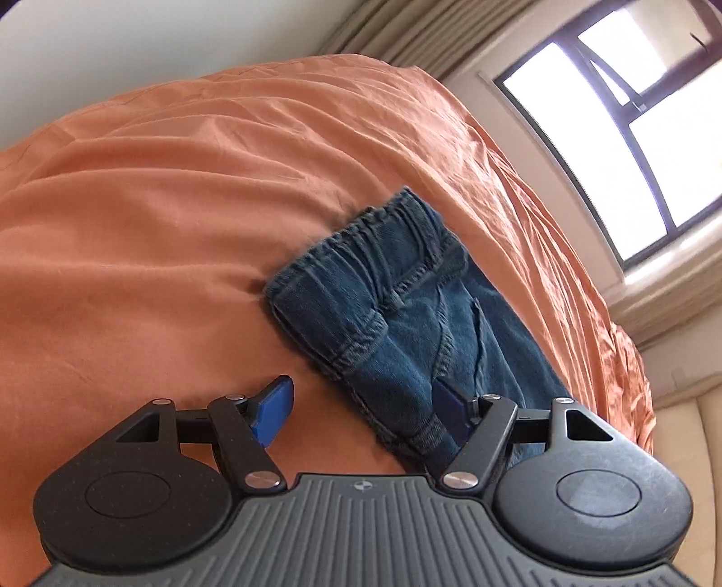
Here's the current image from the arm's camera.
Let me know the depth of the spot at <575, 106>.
~1272 millimeters

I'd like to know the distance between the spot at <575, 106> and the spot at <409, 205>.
~1779 millimeters

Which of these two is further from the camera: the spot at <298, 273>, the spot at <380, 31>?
the spot at <380, 31>

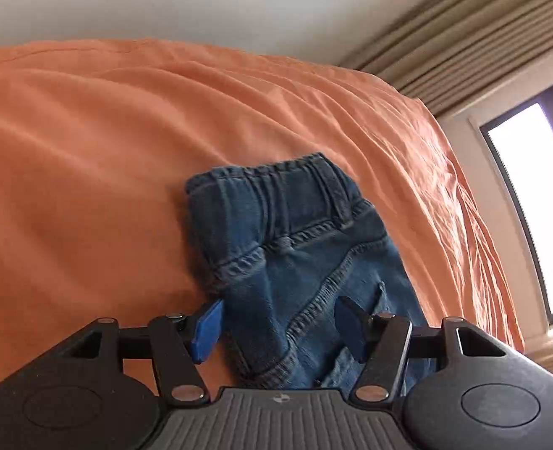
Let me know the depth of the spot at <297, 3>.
~862 millimeters

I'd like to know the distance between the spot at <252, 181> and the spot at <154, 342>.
~128 millimeters

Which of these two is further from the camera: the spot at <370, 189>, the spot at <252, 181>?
the spot at <370, 189>

